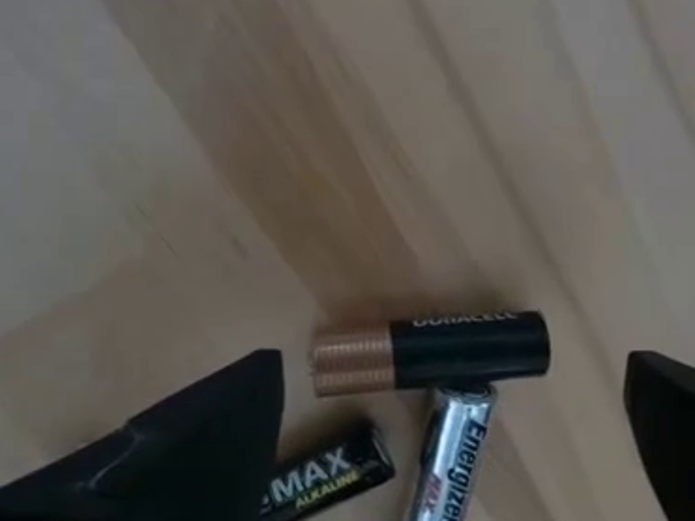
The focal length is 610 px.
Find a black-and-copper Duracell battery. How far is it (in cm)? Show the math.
Pixel: (456, 351)
Opposite edges: (311, 361), (548, 343)
Apparent span = √((548 − 311)² + (361 − 343)²) = 238 px
Physical span ≈ 4.8 cm
Distance = focal length × physical span / apparent span = 610 × 4.8 / 238 = 12.3 cm
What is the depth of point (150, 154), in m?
0.116
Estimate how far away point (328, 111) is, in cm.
11.7
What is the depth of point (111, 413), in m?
0.131
